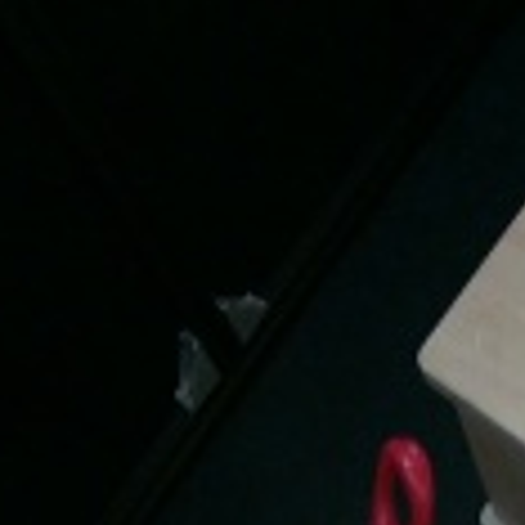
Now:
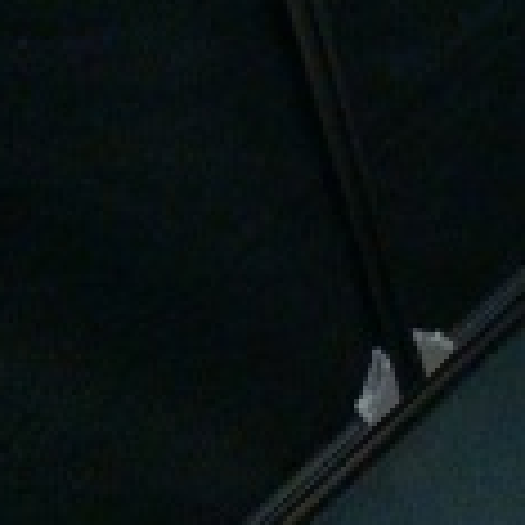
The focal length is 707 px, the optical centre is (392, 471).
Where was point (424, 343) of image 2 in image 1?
[232, 310]
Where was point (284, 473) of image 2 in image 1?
[113, 489]
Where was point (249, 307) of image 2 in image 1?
[28, 329]
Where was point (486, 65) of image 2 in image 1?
[241, 0]
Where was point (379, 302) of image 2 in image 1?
[176, 282]
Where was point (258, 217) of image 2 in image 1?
[14, 230]
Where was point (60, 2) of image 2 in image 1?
out of view
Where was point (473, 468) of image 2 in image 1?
[303, 424]
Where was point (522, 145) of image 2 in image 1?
[300, 76]
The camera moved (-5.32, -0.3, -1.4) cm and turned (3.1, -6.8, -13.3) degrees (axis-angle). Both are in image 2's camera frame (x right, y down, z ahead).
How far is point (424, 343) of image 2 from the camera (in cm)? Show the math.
In image 1: (232, 310)
Lens distortion: small, but non-square pixels can throw off triangulation
Depth ~ 51.4 cm
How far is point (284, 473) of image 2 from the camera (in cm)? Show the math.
In image 1: (113, 489)
Lens distortion: small
With the camera's turn undone = (113, 489) rotated by (-3.1, 6.8, 13.3) degrees = (204, 473)
Disparity in x = 204 - 284 = -80 px
Pixels from centre = 204 - 392 = -188 px
Depth = (focal length * move right - pixels from centre * move ahead) / disparity = (707 * (-5.32) - (-188) * (-1.4)) / (-80) = (-3761.24 - 263.2) / (-80) = -4024.44 / (-80) = 50.3 cm
